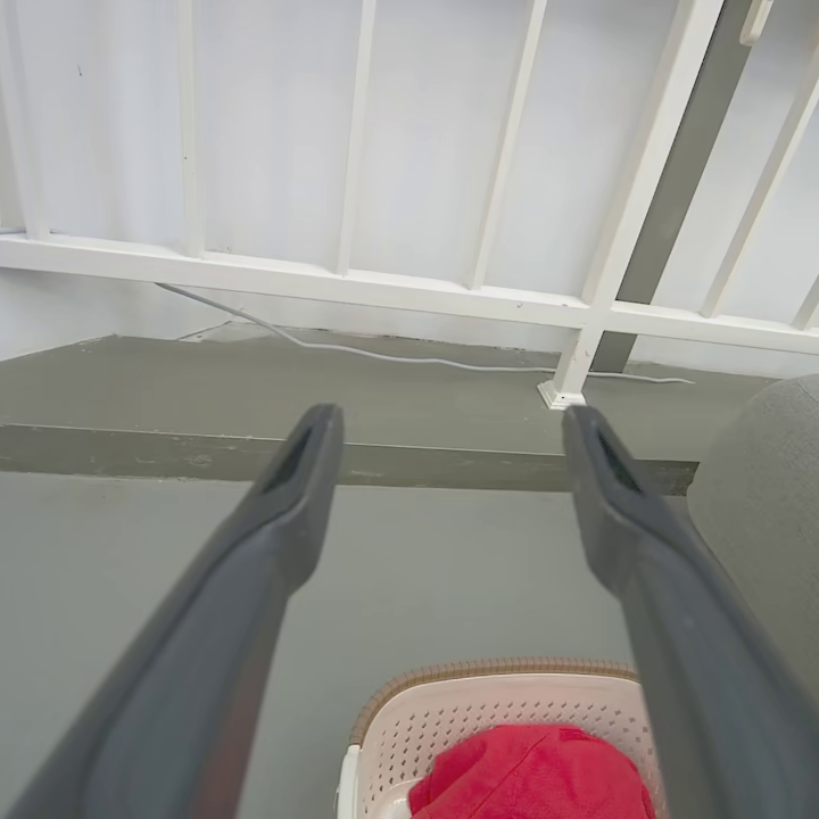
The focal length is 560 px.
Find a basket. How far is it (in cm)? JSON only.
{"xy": [446, 701], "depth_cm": 45.4}
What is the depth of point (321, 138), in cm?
90.6
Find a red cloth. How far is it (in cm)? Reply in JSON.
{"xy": [527, 771], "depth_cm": 44.0}
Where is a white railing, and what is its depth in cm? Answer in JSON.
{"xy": [593, 314], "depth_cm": 86.1}
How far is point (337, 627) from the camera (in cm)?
61.2
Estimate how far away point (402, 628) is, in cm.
62.3
